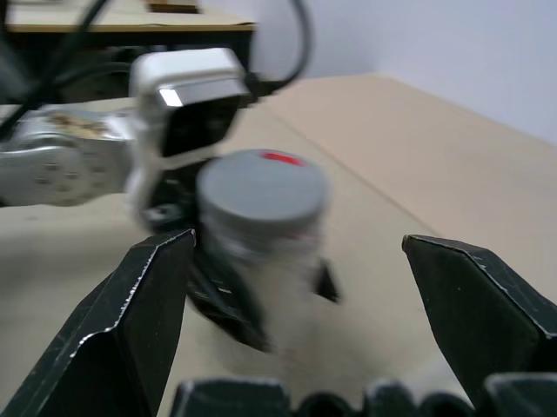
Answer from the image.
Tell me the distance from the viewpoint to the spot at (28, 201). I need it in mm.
226mm or so.

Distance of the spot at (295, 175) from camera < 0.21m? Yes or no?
yes

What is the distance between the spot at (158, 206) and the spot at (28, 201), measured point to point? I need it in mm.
It's about 106mm.

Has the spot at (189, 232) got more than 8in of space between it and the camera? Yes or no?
no

